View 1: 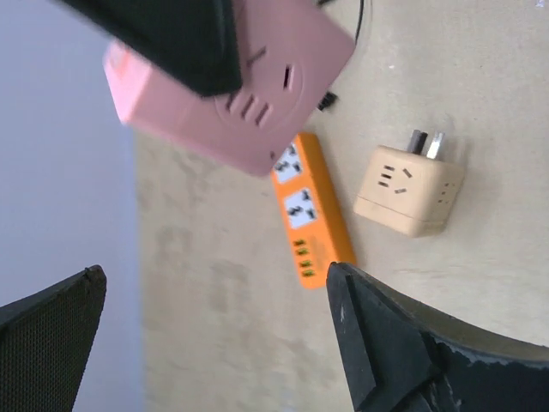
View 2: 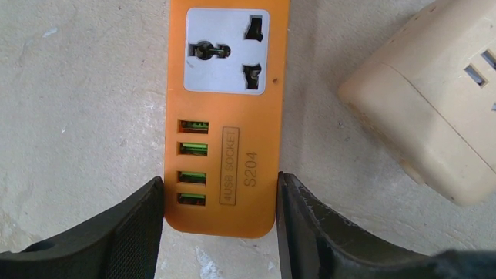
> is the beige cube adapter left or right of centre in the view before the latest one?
Right.
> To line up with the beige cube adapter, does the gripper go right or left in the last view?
Right.
